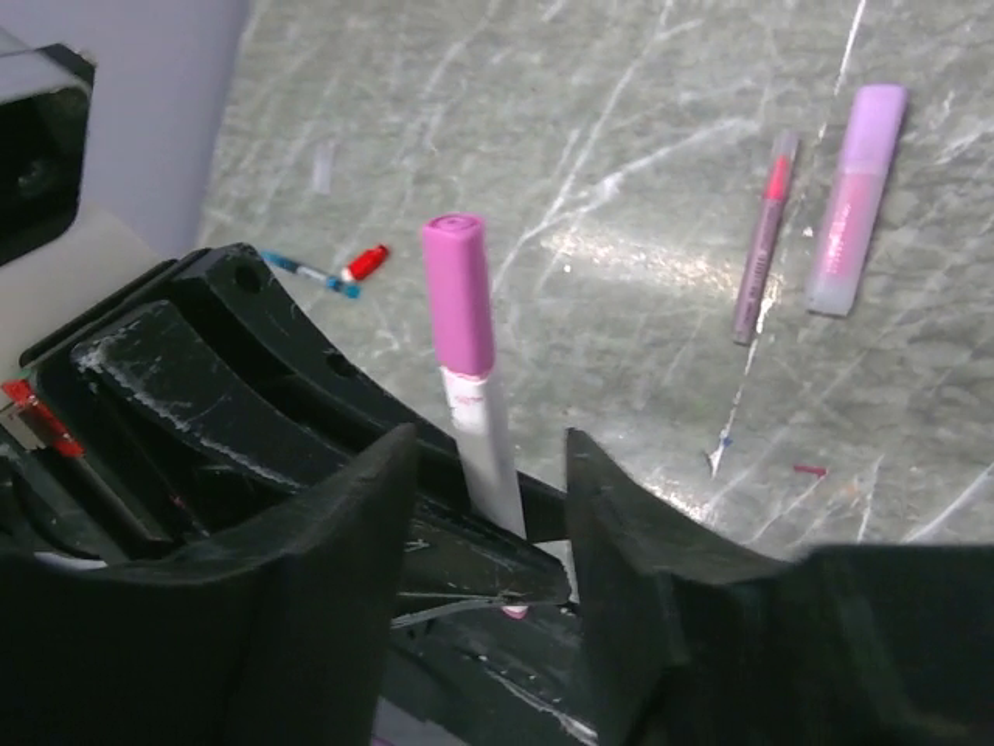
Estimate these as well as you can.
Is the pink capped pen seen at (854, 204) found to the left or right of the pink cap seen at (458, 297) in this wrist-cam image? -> right
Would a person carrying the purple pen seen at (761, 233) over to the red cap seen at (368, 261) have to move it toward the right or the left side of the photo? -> left
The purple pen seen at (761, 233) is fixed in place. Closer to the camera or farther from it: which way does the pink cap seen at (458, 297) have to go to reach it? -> farther
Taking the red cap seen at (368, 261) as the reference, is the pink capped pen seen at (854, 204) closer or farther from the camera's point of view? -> closer
